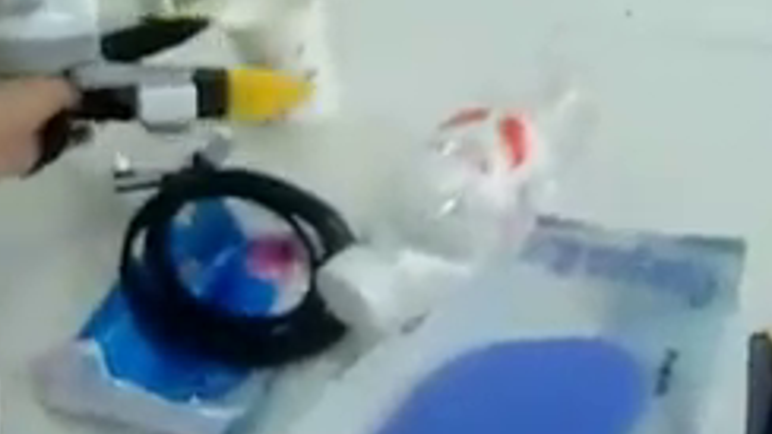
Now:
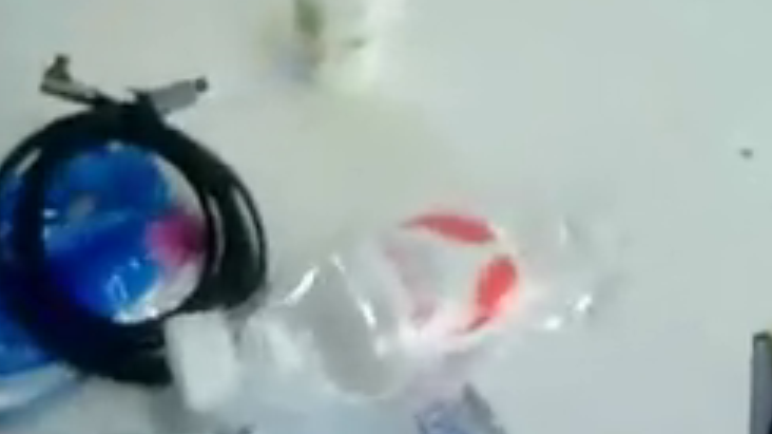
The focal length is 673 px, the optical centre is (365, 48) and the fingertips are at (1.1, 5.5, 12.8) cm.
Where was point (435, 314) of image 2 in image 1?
[492, 164]
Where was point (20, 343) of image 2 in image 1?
[218, 371]
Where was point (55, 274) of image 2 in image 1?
[212, 308]
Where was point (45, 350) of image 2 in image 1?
[238, 366]
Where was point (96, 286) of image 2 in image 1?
[247, 301]
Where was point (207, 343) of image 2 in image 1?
[363, 261]
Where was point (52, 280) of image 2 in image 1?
[213, 312]
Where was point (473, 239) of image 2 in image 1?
[482, 116]
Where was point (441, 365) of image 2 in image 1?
[516, 204]
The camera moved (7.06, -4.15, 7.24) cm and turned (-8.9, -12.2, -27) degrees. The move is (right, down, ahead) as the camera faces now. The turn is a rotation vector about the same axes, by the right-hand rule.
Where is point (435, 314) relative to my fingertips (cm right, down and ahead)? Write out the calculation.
Match in image 1: (492, 164)
Lens distortion: significant, but it mostly cancels in the depth
Corrected for the turn = (492, 164) rotated by (8.9, 12.2, 27) degrees = (593, 146)
Disparity in y = 146 − 314 = -168 px
Pixels from centre = 146 − 48 = 98 px
Depth = (focal length × move down − pixels from centre × move ahead) / disparity = (673 × (-4.15) − 98 × 7.24) / (-168) = (-2792.95 − 709.52) / (-168) = -3502.47 / (-168) = 20.8 cm
Right of the camera ≈ 2.3 cm
Down from the camera ≈ 8.7 cm
Offset = (right, down, depth) − fingertips = (2.3, 8.7, 20.8) − (1.1, 5.5, 12.8) = (1.2, 3.2, 8.0) cm
Would the fingertips close on that exact spot? no
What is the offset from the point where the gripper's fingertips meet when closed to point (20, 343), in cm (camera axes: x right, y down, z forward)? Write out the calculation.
Match in image 1: (218, 371)
Lens distortion: too large to triangulate
Depth ≈ 19.4 cm
Right of the camera ≈ -11.9 cm
Down from the camera ≈ 10.2 cm
Offset = (right, down, depth) − fingertips = (-11.9, 10.2, 19.4) − (1.1, 5.5, 12.8) = (-13.0, 4.7, 6.6) cm
Would the fingertips close on that exact spot? no
